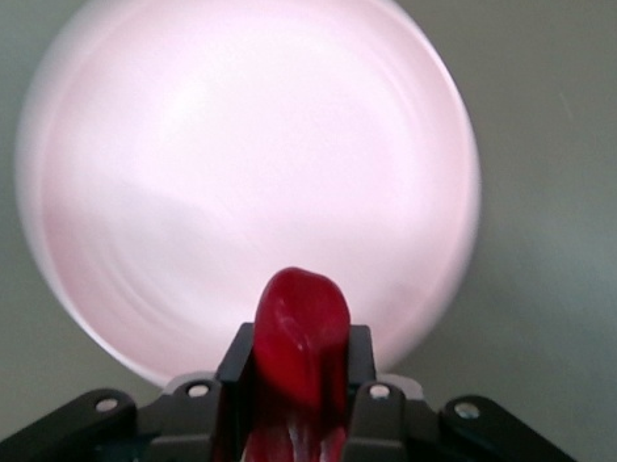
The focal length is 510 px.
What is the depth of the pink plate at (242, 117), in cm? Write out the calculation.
Real span ≈ 21.6 cm
Edges: (17, 178), (472, 143)
Span in the image = √((472 - 17)² + (178 - 143)²) = 456 px
Distance = focal length × real span / span in the image = 510 × 21.6 / 456 = 24.2 cm
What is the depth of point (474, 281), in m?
0.248
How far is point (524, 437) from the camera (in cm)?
10.2
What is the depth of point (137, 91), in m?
0.238
